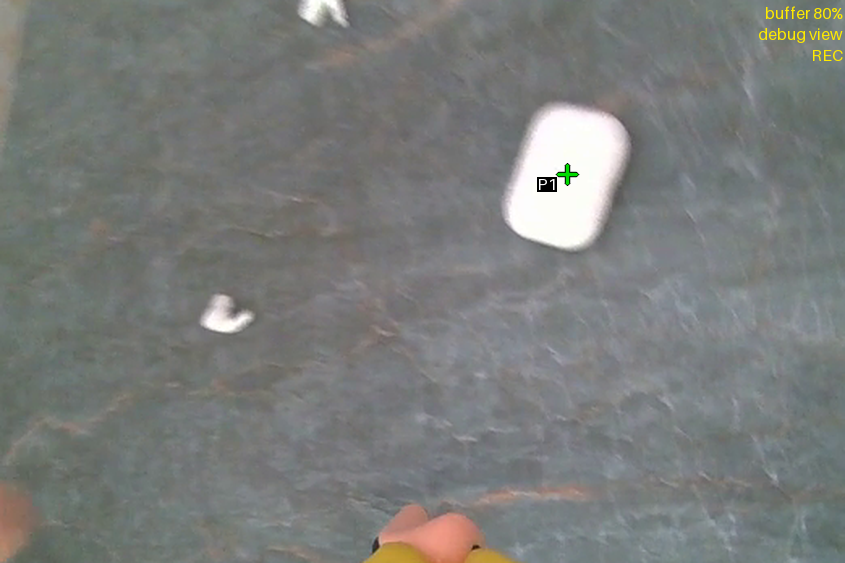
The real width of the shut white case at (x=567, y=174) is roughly 4.6 cm.
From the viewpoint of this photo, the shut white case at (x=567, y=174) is 26.8 cm away.
